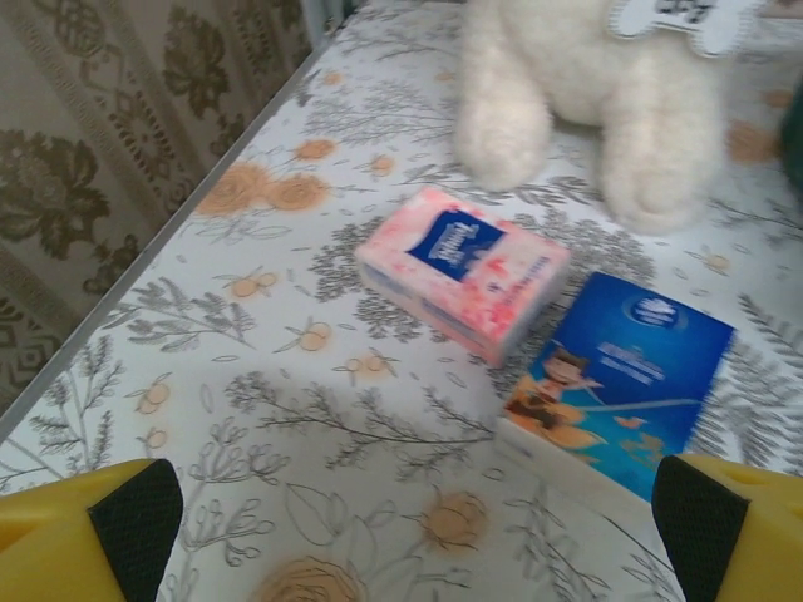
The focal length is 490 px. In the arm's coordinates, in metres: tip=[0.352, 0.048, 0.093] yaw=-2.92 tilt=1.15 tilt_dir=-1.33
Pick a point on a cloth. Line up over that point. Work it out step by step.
Cloth: pixel (402, 527)
Where the gripper would land: (431, 568)
Gap right in the picture ≈ -0.010 m
Gap up in the picture ≈ 0.012 m
Picture right, in the arm's axes = (cos(yaw), sin(yaw)) = (cos(-2.92), sin(-2.92)) = (-0.976, -0.220)
Picture up, in the arm's axes = (-sin(yaw), cos(yaw)) = (0.220, -0.976)
Move = gap right · picture right + gap up · picture up = -0.010 · (-0.976, -0.220) + 0.012 · (0.220, -0.976) = (0.012, -0.010) m
Goal = tip + move = (0.352, 0.048) + (0.012, -0.010) = (0.364, 0.038) m
Length of the move = √(0.012² + (-0.010)²) = 0.016 m
Lined up to begin with (within 0.02 m)? 0.016 < 0.02, so yes
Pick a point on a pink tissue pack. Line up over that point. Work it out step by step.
Pink tissue pack: pixel (462, 270)
Where the gripper would land: (431, 568)
Gap right in the picture ≈ 0.017 m
Gap up in the picture ≈ 0.098 m
Picture right, in the arm's axes = (cos(yaw), sin(yaw)) = (cos(-2.92), sin(-2.92)) = (-0.976, -0.220)
Picture up, in the arm's axes = (-sin(yaw), cos(yaw)) = (0.220, -0.976)
Move = gap right · picture right + gap up · picture up = 0.017 · (-0.976, -0.220) + 0.098 · (0.220, -0.976) = (0.005, -0.099) m
Goal = tip + move = (0.352, 0.048) + (0.005, -0.099) = (0.357, -0.051) m
Length of the move = √(0.005² + (-0.099)²) = 0.099 m
Lined up to begin with (within 0.02 m)? 0.099 ≥ 0.02, so no
